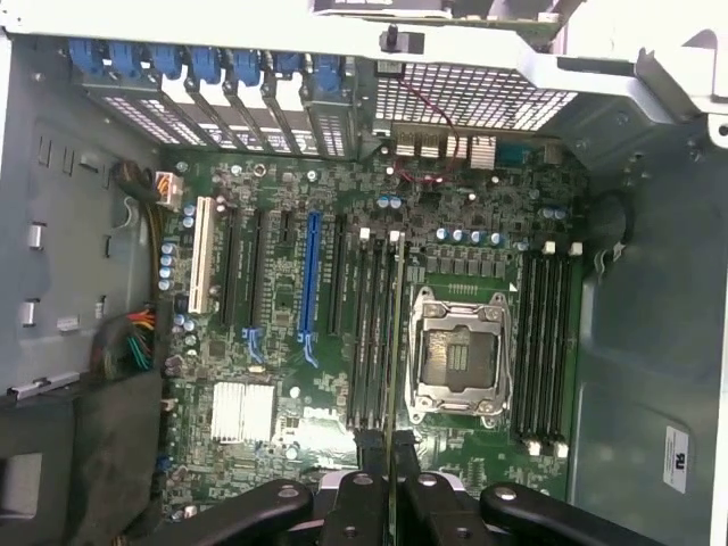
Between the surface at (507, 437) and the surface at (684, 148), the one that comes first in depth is the surface at (684, 148).
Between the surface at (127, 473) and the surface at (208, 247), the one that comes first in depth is the surface at (127, 473).
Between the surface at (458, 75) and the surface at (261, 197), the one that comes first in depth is the surface at (458, 75).
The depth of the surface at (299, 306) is 34.0 cm.
